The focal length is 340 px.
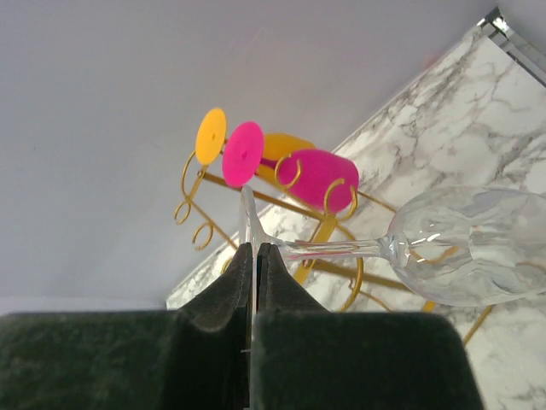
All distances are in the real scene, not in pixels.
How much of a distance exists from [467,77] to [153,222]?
71.3 cm

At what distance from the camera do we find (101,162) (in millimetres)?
620

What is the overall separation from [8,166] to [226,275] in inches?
25.91

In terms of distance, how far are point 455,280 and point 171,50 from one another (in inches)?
18.81

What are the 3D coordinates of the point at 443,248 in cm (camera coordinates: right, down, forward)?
(8.7, 2.1, 17.2)

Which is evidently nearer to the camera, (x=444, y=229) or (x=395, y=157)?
(x=444, y=229)

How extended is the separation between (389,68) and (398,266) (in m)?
0.523

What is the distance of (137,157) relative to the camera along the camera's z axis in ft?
2.075

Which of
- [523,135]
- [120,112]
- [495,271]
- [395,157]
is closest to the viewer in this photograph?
[495,271]

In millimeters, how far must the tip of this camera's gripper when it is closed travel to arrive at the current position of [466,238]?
106

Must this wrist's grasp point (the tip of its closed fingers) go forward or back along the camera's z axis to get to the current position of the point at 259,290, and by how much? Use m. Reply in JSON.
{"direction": "back", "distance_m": 0.058}

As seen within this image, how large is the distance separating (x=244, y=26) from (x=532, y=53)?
1.405ft

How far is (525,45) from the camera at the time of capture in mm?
497

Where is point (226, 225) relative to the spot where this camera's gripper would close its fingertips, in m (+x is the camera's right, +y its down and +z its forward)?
(-0.125, 0.027, 0.744)

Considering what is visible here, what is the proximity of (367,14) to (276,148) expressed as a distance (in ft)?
0.843

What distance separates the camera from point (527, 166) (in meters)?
0.460

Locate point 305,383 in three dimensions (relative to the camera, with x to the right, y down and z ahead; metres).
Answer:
(0.003, 0.015, 0.029)

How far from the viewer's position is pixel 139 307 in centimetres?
111.2

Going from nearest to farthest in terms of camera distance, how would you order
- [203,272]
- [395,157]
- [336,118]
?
[395,157] → [336,118] → [203,272]

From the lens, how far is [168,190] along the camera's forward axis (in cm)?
73.0

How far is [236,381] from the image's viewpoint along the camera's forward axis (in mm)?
62

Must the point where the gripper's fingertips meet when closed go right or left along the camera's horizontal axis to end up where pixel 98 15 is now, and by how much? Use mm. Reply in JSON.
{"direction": "left", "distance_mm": 223}

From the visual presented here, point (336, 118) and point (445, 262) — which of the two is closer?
point (445, 262)

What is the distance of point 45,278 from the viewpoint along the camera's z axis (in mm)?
878

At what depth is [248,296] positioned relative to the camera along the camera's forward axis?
8.7 centimetres

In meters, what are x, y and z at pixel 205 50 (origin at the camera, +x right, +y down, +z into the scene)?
(-0.105, -0.234, 0.497)

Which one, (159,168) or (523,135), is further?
(159,168)
